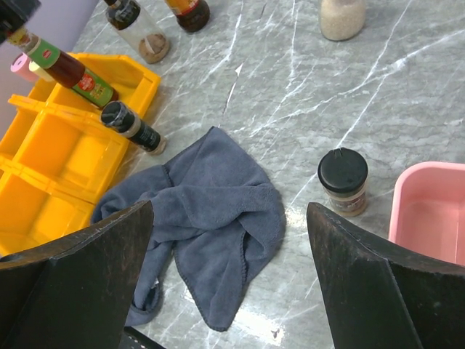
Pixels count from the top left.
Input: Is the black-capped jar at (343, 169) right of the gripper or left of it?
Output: Right.
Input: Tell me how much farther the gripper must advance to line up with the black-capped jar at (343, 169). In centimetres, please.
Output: 7.8 centimetres.
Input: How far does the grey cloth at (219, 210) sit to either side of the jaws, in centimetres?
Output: 1.9 centimetres left.
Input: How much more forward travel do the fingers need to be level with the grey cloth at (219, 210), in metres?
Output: 0.113 metres.
